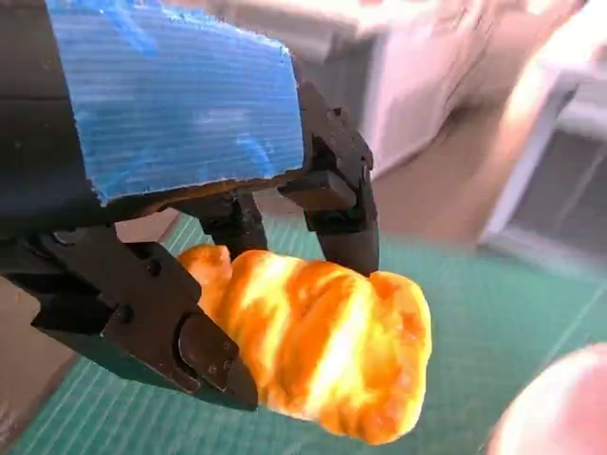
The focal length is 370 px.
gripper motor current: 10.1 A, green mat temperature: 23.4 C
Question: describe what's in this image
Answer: A black robot gripper with blue tape on it is holding a lumpy orange-yellow object that looks like a bread loaf over a green mat, with a pinkish rounded object partly in view at the lower right and a blurry background.

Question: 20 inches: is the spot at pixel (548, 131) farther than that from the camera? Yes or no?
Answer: yes

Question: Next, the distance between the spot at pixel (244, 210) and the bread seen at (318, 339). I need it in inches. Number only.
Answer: 2.3

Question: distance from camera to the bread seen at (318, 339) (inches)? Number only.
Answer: 3.7

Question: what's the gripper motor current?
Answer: The gripper motor current is 10.1 A.

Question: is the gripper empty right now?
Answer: No, it's holding something.

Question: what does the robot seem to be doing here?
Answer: It seems to be picking up or moving a bread-like orange object over the green mat.

